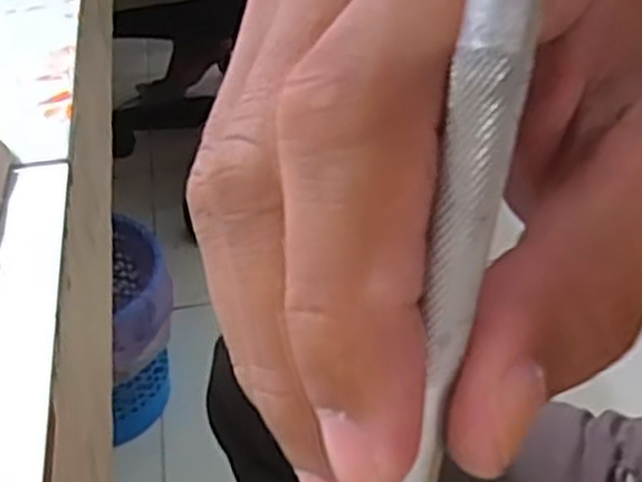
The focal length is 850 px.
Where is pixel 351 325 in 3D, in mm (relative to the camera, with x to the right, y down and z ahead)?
(3, 9, 96)

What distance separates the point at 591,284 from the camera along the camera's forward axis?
11.3 cm

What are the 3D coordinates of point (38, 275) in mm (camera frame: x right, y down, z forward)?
(-83, 10, 240)

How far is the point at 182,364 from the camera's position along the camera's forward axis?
131.1 cm

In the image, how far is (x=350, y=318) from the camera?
95 millimetres

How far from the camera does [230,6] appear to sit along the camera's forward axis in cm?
128.5

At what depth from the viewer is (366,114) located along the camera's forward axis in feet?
0.303

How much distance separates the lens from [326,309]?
9.6cm

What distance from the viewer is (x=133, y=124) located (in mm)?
1607

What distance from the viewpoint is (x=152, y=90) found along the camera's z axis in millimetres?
1846

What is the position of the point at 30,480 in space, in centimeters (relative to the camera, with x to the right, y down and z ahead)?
(-6.6, 5.4, 18.5)

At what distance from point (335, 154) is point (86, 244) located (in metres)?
0.231
